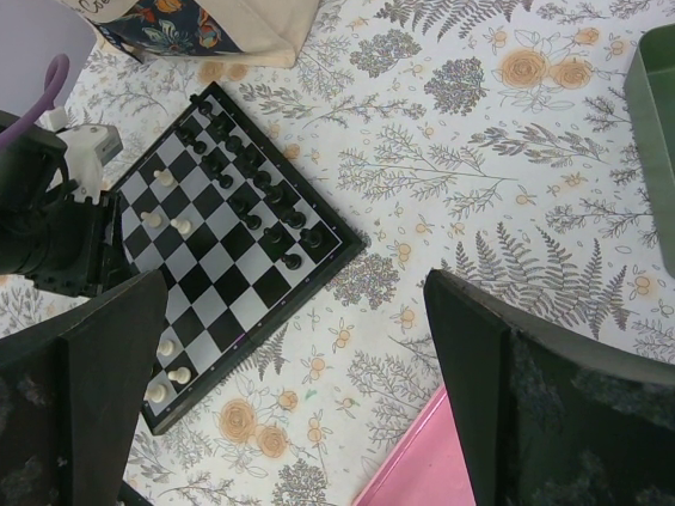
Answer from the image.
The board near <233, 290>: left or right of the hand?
left

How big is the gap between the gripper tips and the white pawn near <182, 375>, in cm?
35.9 centimeters

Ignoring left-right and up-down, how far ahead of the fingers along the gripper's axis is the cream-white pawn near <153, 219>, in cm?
26.9 centimeters

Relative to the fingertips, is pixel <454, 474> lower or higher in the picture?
lower

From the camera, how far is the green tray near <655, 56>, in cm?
36.5 centimeters

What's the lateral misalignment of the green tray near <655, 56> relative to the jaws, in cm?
right by 28.5 centimeters

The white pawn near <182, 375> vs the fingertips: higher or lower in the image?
lower

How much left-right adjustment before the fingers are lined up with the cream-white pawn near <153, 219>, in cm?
left by 16.2 centimeters

